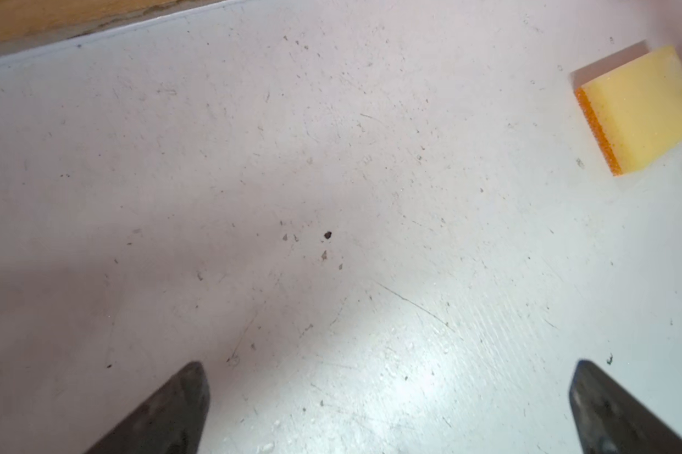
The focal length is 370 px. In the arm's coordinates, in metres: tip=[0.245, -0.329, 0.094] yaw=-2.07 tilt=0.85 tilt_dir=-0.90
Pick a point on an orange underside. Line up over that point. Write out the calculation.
Orange underside: pixel (580, 95)
Going straight down, the gripper lands at: (308, 348)
Error right in the image ≈ 0.196 m
Error up in the image ≈ 0.157 m
Image right, in the arm's axes = (cos(yaw), sin(yaw)) = (cos(-2.07), sin(-2.07)) = (-0.479, -0.878)
Image up, in the arm's axes = (-sin(yaw), cos(yaw)) = (0.878, -0.479)
Move = error right · image right + error up · image up = 0.196 · (-0.479, -0.878) + 0.157 · (0.878, -0.479) = (0.044, -0.247) m
Goal = tip + move = (0.245, -0.329) + (0.044, -0.247) = (0.289, -0.576) m
Length of the move = √(0.044² + (-0.247)²) = 0.251 m
Already lined up (within 0.02 m)? 0.251 ≥ 0.02, so no
